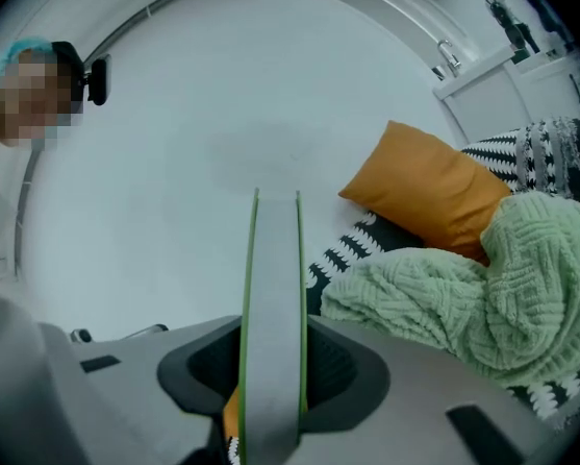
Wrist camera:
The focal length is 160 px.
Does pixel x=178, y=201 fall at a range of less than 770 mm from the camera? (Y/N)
Y
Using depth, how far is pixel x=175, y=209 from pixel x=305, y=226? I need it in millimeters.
456 mm
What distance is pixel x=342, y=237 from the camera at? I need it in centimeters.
46.3 cm
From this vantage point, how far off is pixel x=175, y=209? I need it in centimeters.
46.3 cm
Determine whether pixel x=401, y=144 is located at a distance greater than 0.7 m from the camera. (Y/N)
N
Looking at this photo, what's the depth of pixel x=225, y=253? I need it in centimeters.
48.6 cm
